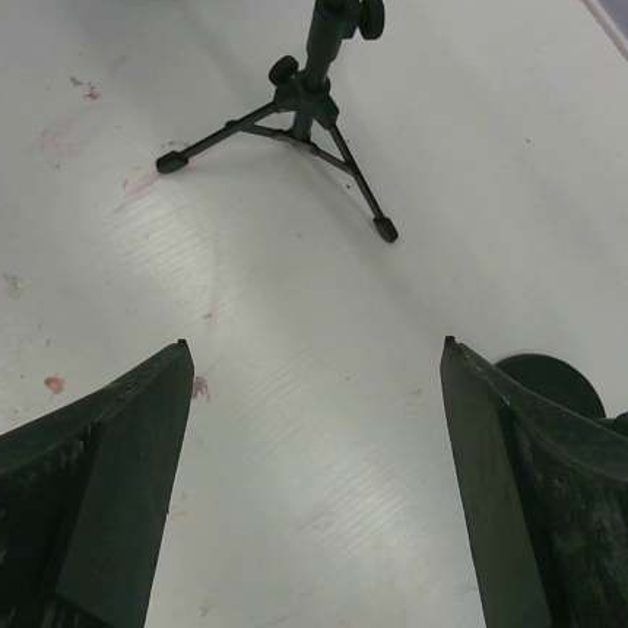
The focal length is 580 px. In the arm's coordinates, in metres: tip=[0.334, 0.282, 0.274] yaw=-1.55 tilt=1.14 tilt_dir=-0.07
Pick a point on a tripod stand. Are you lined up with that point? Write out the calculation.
Tripod stand: at (341, 13)
Spot straight below the gripper: (257, 403)
Error right in the image ≈ 0.027 m
Error up in the image ≈ 0.183 m
Image right, in the arm's axes = (cos(yaw), sin(yaw)) = (cos(-1.55), sin(-1.55)) = (0.021, -1.000)
Image up, in the arm's axes = (-sin(yaw), cos(yaw)) = (1.000, 0.021)
Move = error right * image right + error up * image up = 0.027 * (0.021, -1.000) + 0.183 * (1.000, 0.021) = (0.184, -0.023) m
Target = tip + move = (0.334, 0.282) + (0.184, -0.023) = (0.518, 0.259) m
Length of the move = sqrt(0.184^2 + (-0.023)^2) = 0.185 m
Lined up (within 0.02 m)? 0.185 >= 0.02, so no
